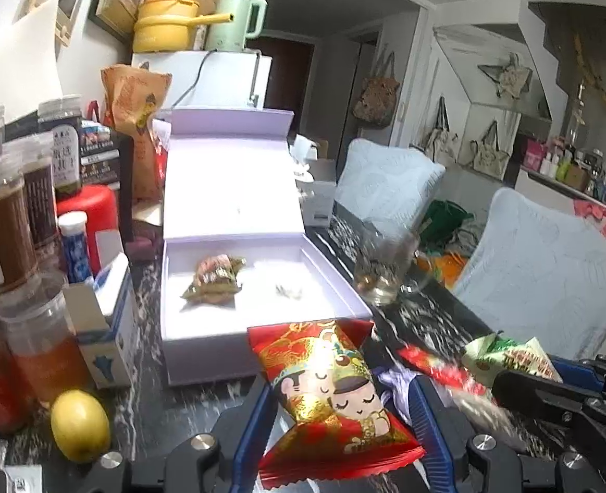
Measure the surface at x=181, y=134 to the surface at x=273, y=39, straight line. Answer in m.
Somewhere around 3.68 metres.
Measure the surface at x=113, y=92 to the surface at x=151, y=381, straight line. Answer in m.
Somewhere around 0.45 metres.
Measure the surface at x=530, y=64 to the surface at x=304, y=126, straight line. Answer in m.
Somewhere around 2.73 metres.
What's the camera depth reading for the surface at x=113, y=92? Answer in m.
Roughly 0.42 metres.
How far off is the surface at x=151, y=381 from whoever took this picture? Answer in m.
Close to 0.27 metres.
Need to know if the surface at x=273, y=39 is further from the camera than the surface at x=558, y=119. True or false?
True.
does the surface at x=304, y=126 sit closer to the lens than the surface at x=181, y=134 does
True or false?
False.
